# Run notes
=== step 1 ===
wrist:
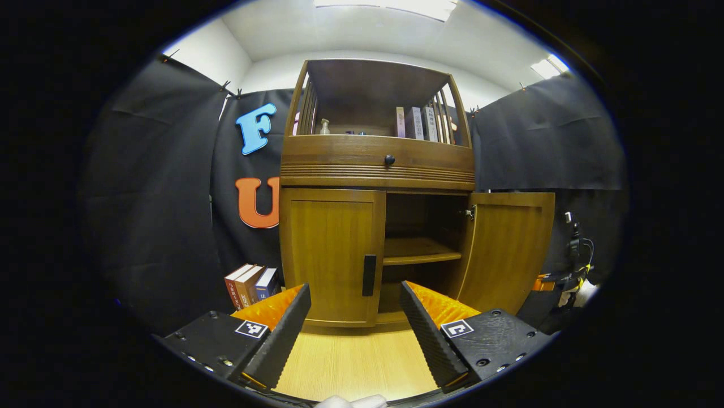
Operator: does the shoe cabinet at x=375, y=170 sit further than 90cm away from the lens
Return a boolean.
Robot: False
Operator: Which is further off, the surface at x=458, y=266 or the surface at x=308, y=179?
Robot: surface at x=458, y=266
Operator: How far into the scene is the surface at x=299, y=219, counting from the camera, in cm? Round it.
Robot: 43
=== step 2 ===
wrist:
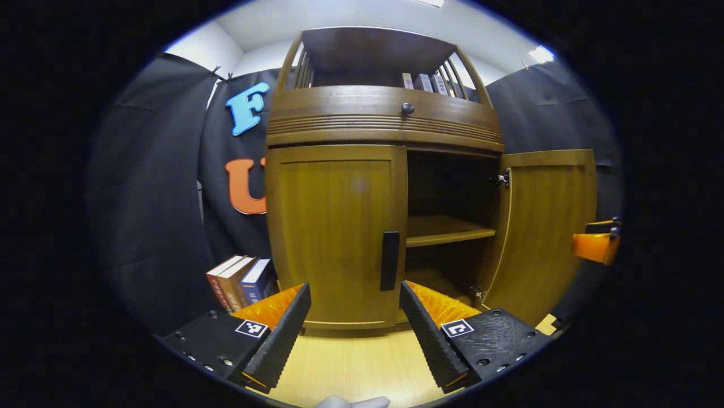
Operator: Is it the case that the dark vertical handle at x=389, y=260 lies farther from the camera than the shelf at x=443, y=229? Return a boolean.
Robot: False
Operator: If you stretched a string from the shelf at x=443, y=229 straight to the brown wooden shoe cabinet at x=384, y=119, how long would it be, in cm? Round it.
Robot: 33
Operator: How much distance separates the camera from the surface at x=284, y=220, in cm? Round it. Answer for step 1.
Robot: 43
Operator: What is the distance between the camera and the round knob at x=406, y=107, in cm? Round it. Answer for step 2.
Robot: 30
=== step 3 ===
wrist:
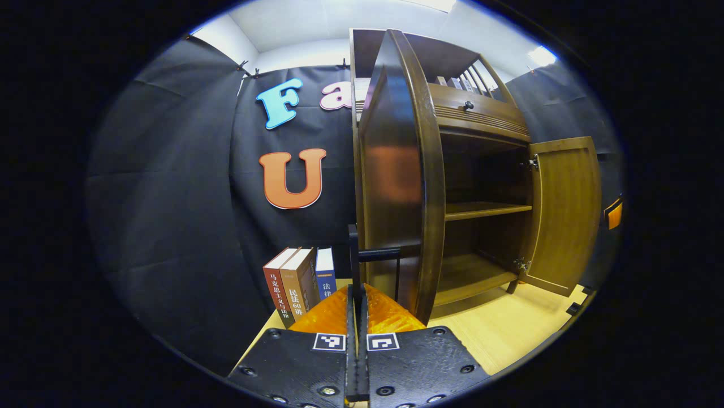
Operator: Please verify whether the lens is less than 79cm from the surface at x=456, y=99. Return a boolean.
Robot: True
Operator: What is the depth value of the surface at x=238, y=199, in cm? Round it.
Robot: 70
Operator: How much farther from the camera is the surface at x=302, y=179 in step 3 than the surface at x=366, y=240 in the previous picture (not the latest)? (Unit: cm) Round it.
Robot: 42
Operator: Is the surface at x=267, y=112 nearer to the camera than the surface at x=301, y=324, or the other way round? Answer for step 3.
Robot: surface at x=301, y=324
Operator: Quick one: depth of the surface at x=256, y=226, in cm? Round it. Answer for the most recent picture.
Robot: 73
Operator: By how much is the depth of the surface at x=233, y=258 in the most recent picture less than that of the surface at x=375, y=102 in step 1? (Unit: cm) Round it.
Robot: 11
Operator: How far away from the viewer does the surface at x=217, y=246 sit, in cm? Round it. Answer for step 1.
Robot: 78
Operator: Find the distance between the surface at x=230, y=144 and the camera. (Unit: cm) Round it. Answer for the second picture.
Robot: 67
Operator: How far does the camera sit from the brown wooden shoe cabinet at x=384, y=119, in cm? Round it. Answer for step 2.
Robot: 31
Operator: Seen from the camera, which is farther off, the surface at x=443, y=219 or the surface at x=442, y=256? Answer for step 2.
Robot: surface at x=442, y=256
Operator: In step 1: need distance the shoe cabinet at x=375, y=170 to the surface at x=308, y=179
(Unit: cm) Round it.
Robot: 17
